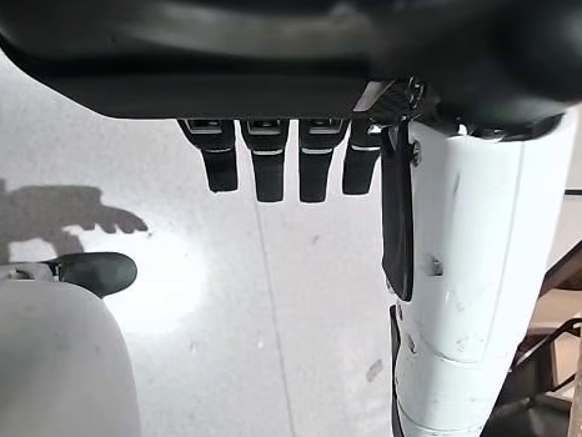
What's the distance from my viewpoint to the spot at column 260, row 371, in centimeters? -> 70.1cm
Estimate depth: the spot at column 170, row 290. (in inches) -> 25.4in
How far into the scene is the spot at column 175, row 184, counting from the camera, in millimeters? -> 642mm
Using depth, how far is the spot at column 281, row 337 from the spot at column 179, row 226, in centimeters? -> 26.3cm
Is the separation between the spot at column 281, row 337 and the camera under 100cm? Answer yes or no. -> yes
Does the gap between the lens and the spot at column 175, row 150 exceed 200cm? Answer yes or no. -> no
